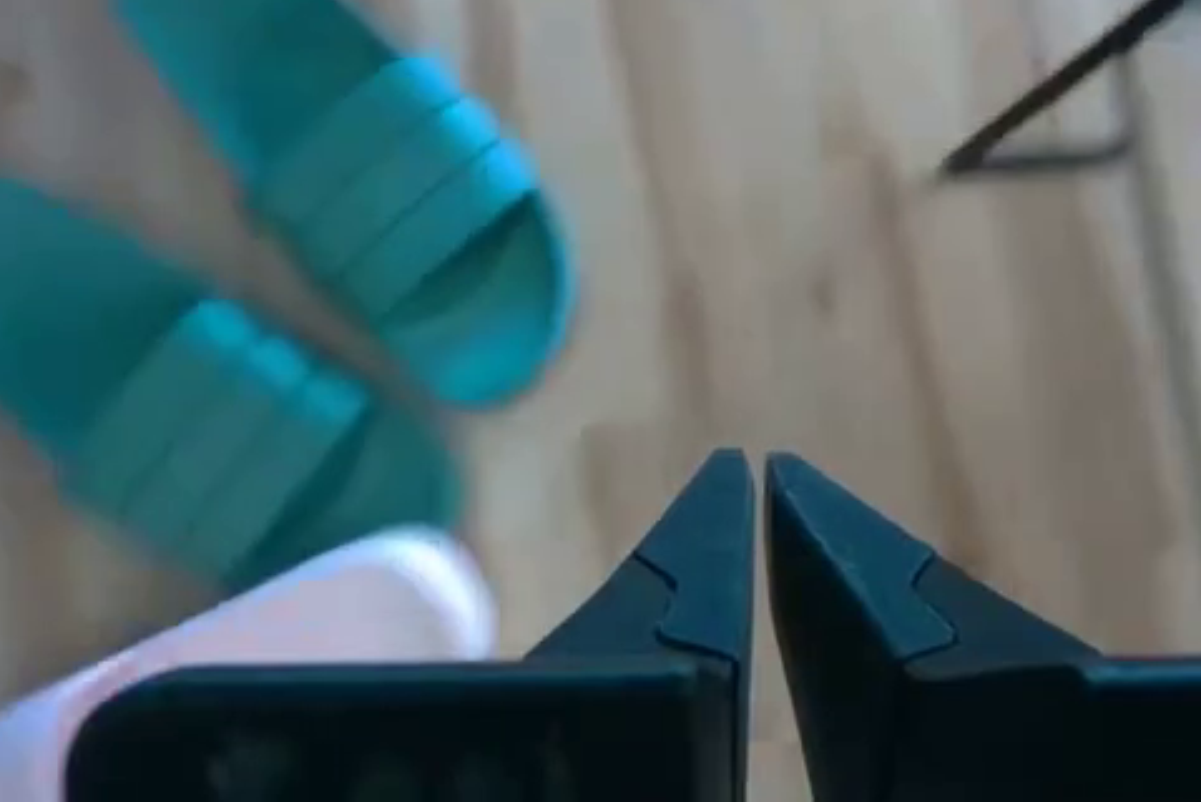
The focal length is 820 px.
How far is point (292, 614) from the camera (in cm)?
33.8
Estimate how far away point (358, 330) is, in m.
0.360
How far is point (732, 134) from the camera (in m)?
0.394
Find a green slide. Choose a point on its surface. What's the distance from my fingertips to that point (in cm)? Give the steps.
Where the fingertips would meet: at (779, 490), depth: about 10.9 cm
Green slide: at (385, 174), depth: about 31.8 cm
Forward = object depth - fingertip depth = 31.8 - 10.9 = 20.9 cm
Right of the fingertips: about -13.3 cm
Down from the fingertips: about -8.7 cm
Distance = sqrt(forward^2 + right^2 + down^2) = sqrt(20.9^2 + (-13.3)^2 + (-8.7)^2) = 26.3 cm
